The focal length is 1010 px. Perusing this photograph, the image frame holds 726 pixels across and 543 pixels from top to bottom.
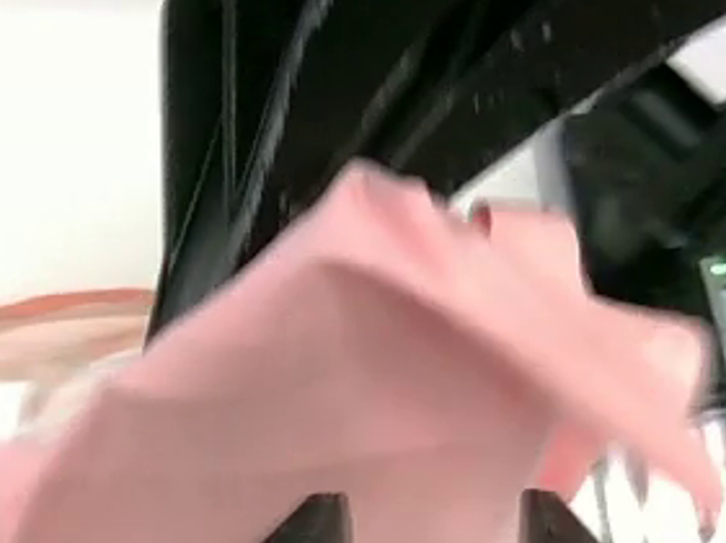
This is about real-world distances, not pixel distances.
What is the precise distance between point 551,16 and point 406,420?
0.225ft

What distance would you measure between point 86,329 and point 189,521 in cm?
39.2

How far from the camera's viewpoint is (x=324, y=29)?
14.6cm

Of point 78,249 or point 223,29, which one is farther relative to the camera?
point 78,249

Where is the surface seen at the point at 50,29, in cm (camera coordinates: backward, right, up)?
(-67.2, -19.7, 15.1)

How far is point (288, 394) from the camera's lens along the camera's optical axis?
165 millimetres

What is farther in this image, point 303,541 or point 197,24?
point 197,24

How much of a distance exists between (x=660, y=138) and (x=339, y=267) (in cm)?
34.6

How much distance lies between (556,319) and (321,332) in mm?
39

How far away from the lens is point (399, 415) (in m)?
0.168

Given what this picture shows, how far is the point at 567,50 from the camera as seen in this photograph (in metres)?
0.146

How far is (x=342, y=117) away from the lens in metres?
0.153

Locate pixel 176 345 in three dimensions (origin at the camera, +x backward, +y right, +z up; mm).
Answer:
(-161, -29, -12)

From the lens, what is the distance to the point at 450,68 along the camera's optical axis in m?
0.152

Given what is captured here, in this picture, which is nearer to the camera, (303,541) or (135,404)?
(303,541)

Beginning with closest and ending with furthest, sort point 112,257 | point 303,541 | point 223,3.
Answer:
point 303,541 < point 223,3 < point 112,257

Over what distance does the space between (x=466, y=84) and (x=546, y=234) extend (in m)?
0.038

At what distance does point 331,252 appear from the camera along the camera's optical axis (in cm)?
14.9

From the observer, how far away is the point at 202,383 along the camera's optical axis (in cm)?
16.3

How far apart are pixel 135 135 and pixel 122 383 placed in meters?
0.482

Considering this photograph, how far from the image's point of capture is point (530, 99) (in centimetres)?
15.3

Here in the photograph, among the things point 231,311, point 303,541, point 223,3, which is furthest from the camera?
point 223,3

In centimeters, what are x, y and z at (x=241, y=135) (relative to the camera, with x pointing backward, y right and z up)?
(-17.0, -2.0, 2.2)
